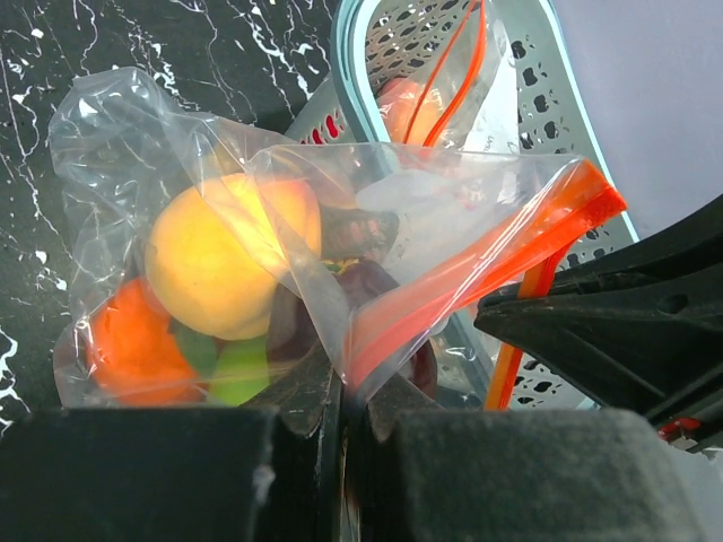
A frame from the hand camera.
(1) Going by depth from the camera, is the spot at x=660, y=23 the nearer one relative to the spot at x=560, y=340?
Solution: No
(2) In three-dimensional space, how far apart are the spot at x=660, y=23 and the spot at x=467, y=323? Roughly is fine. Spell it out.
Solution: Fifty-seven centimetres
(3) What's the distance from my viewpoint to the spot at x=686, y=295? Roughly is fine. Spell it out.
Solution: Fifteen centimetres
